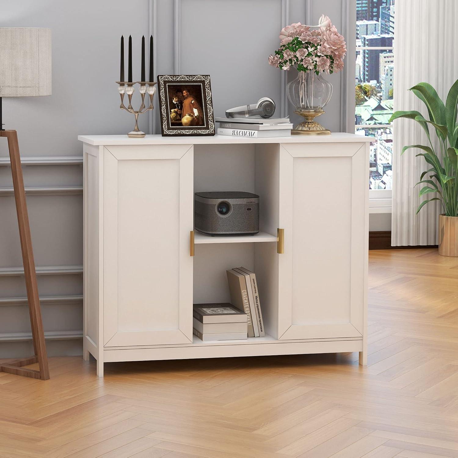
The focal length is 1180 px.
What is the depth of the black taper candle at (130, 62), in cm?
518.2
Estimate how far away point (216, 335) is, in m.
5.41
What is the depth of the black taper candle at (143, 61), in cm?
515.6
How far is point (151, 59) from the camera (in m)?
5.18
